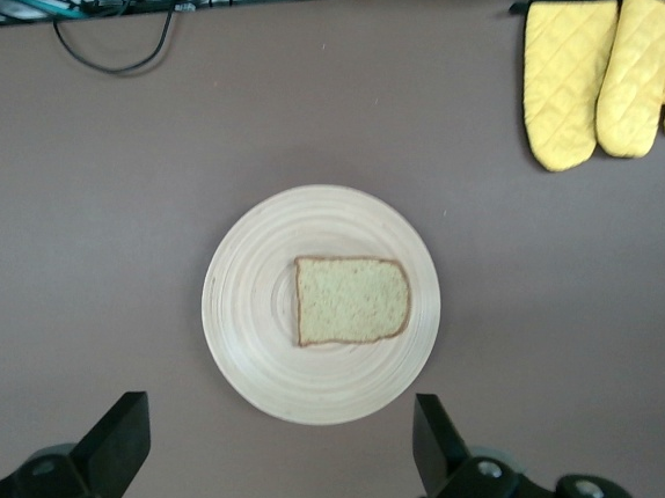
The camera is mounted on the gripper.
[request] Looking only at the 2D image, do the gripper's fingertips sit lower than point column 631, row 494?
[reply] no
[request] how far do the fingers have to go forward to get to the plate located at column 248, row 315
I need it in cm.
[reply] 41.9
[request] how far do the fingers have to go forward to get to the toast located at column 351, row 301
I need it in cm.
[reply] 41.3
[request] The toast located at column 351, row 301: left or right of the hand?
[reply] right
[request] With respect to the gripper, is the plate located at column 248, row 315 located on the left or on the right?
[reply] left
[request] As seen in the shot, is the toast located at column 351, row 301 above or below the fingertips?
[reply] above
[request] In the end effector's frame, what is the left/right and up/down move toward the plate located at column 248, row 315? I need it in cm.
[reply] left: 7.0, down: 6.0
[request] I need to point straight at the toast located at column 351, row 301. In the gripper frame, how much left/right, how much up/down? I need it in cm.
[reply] right: 6.4, down: 4.0
